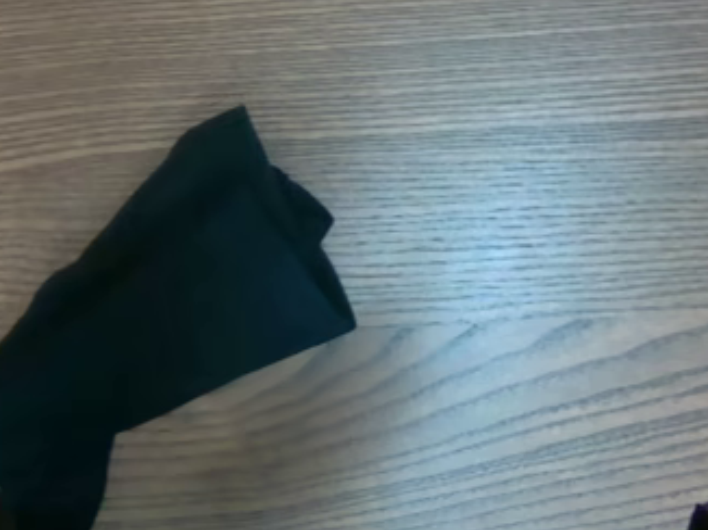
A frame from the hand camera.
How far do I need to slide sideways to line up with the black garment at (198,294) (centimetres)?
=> 6.0 centimetres to the left or so.
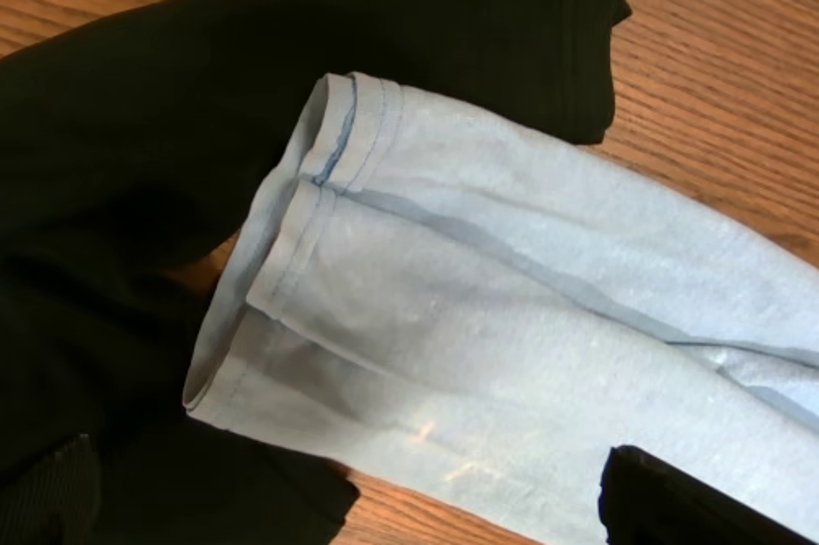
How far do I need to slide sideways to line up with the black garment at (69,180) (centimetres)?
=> 10.2 centimetres to the left or so.
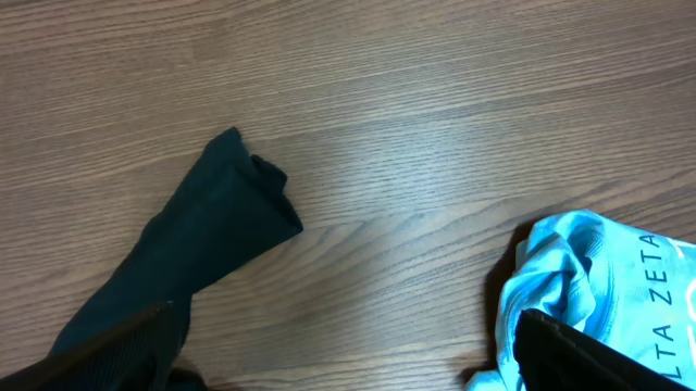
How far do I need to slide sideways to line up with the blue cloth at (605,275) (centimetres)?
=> 21.1 centimetres to the right or so.
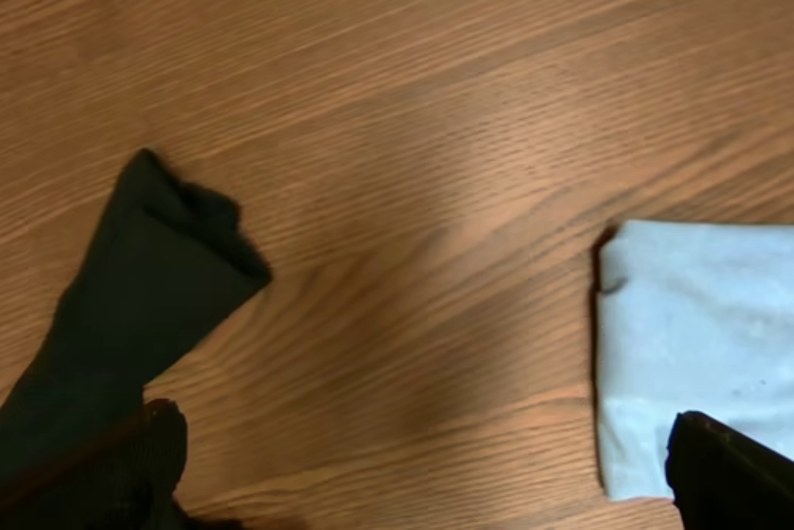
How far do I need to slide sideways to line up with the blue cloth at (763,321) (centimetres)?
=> 19.1 centimetres to the right or so.
